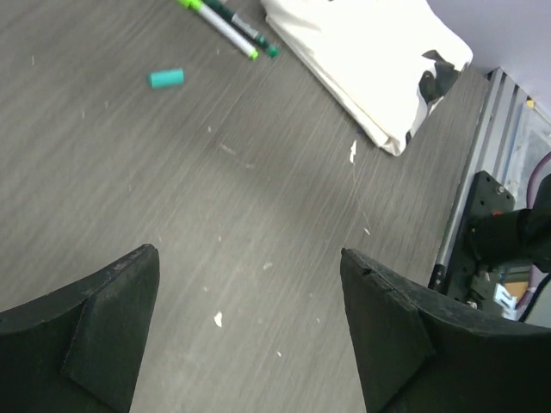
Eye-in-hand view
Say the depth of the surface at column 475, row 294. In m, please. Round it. 0.43 m or so.
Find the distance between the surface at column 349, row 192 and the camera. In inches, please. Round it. I'd estimate 16 in.
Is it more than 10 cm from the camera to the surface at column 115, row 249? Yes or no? Yes
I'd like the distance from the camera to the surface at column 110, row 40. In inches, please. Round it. I'd estimate 13 in.
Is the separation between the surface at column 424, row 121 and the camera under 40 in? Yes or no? Yes
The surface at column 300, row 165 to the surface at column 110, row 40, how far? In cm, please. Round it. ~21 cm
